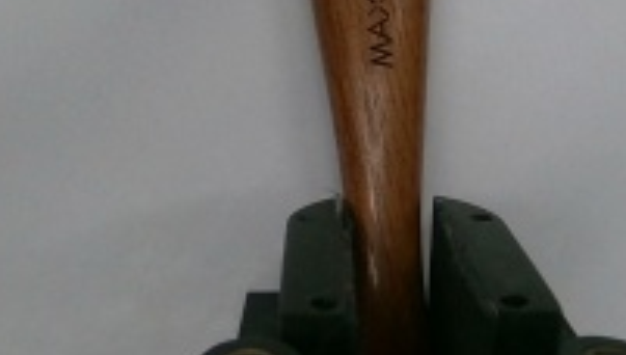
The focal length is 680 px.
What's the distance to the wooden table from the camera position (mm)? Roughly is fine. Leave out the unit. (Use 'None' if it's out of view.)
None
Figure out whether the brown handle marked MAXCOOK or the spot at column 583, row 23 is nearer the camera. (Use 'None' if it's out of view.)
brown handle marked MAXCOOK
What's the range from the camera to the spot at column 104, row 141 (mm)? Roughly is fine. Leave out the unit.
118
